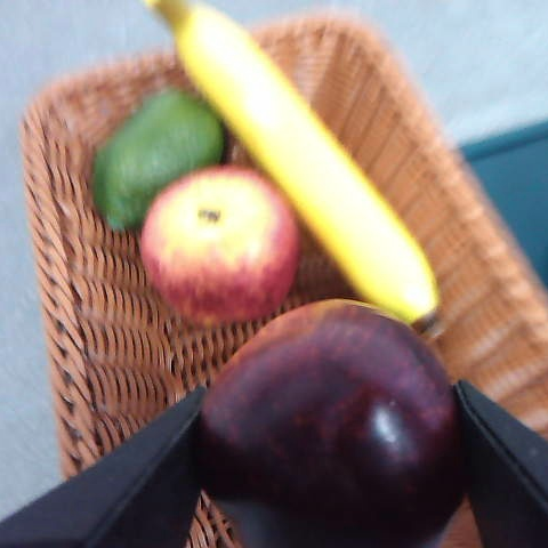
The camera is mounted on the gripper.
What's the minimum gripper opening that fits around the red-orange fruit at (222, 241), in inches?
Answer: Around 2.6 inches, I'd say.
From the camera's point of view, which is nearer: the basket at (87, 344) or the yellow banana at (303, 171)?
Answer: The basket.
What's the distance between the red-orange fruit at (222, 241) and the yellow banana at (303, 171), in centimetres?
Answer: Somewhere around 6.3 centimetres.
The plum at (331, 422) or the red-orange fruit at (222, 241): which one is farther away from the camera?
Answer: The red-orange fruit is more distant.
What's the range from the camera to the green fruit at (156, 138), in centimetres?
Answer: 25.4 centimetres from the camera.
